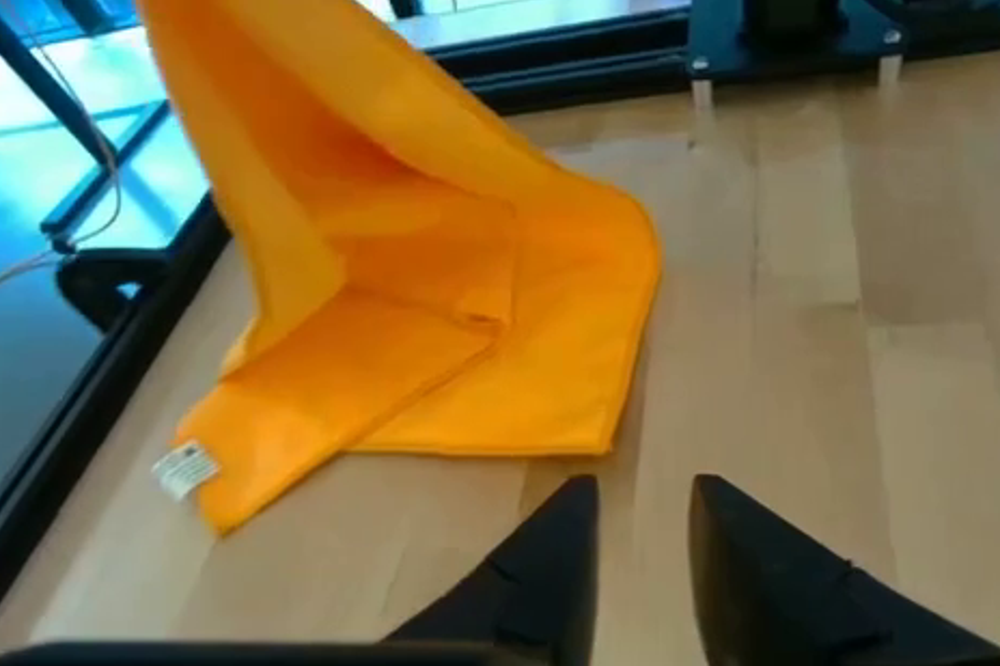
Keeping the white tag where it is, which way must the orange cloth at column 453, row 261 be moved to reach it, right or left?
Left
What vertical direction in the picture is the white tag from the orange cloth at column 453, row 261, up or down?
Down
